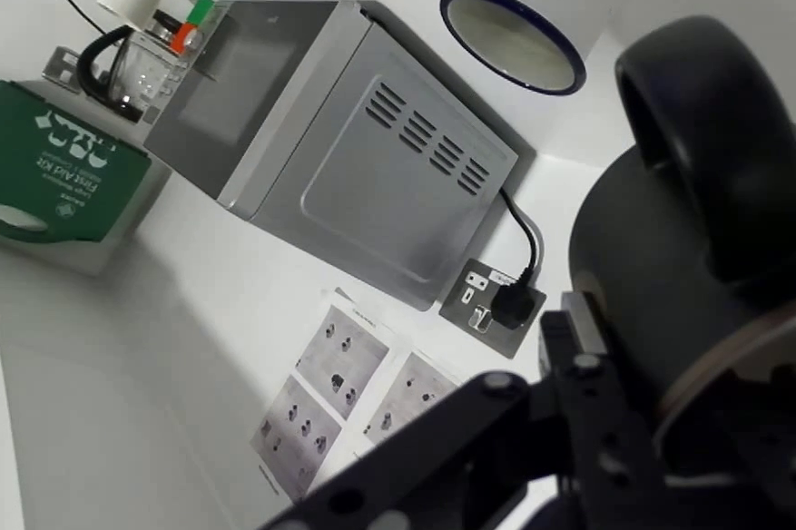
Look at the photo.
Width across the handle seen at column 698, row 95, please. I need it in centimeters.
Around 2.2 centimeters, I'd say.
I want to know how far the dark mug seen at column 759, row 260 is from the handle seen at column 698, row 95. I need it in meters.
It's about 0.032 meters.
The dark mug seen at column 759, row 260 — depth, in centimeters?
Around 12.1 centimeters.
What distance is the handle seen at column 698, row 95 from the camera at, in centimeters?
The camera is 11.7 centimeters from the handle seen at column 698, row 95.
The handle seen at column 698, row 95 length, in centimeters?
close to 5.1 centimeters
